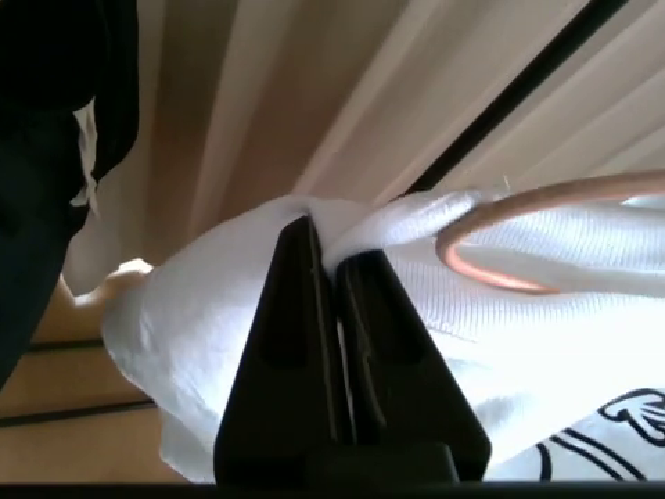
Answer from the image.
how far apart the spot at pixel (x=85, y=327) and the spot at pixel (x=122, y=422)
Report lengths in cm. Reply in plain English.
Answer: A string stretched from the spot at pixel (x=85, y=327) to the spot at pixel (x=122, y=422) would measure 26.5 cm.
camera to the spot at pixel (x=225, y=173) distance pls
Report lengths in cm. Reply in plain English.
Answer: The camera is separated from the spot at pixel (x=225, y=173) by 83.1 cm.
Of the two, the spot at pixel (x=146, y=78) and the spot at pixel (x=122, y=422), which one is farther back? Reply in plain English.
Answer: Between the spot at pixel (x=146, y=78) and the spot at pixel (x=122, y=422), the one lying at greater depth is the spot at pixel (x=122, y=422).
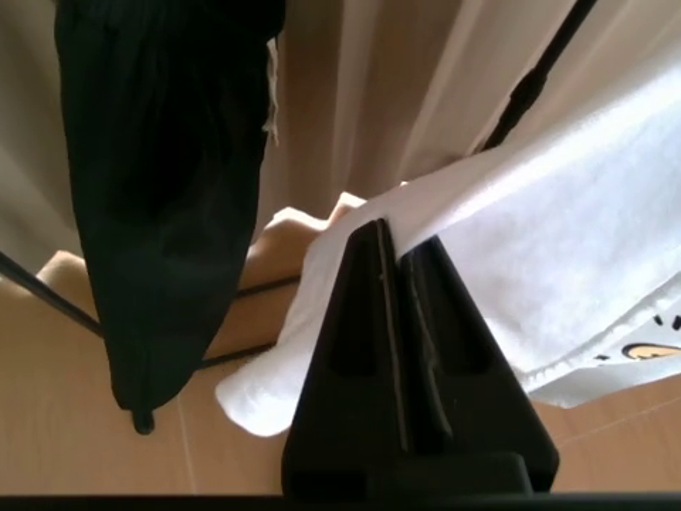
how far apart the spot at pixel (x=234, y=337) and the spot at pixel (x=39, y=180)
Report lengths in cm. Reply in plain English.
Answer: A string stretched from the spot at pixel (x=234, y=337) to the spot at pixel (x=39, y=180) would measure 59.1 cm.
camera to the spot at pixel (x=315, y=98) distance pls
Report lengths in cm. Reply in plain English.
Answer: The camera is separated from the spot at pixel (x=315, y=98) by 88.8 cm.
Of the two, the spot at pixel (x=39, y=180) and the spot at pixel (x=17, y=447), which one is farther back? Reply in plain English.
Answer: Between the spot at pixel (x=39, y=180) and the spot at pixel (x=17, y=447), the one lying at greater depth is the spot at pixel (x=17, y=447).
